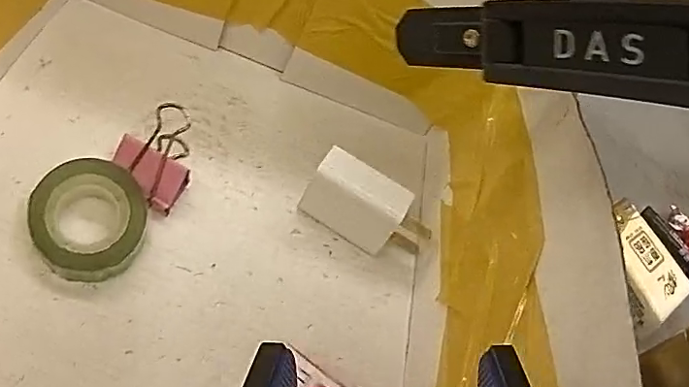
Query: what move in the camera's directions, left/right, up/down and forward/back, gets the pink binder clip at x=156, y=170 to where the green tape roll at x=85, y=218 is? Answer in mm. Count right and up and forward as positive.
Result: [-21, -19, -24]
Query: The green tape roll is the target. Which way does the white charger plug have to move in the image to reach it, right or left?
Result: left
Query: Is the white charger plug narrow enough to fit between gripper fingers that open to 86 millimetres? Reply YES or NO.
Result: YES
